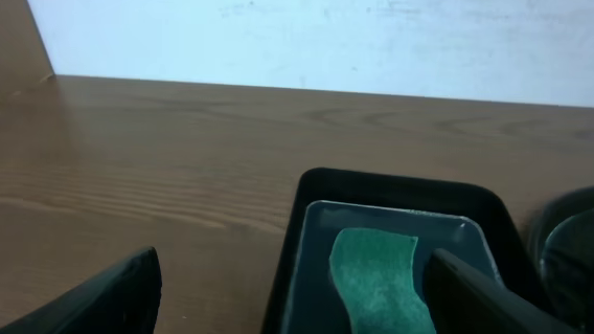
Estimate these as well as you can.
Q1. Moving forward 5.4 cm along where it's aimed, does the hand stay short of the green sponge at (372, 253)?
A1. yes

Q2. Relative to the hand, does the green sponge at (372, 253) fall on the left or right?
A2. right

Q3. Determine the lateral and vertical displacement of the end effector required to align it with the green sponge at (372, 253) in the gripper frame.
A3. 6.1 cm to the right and 11.7 cm down

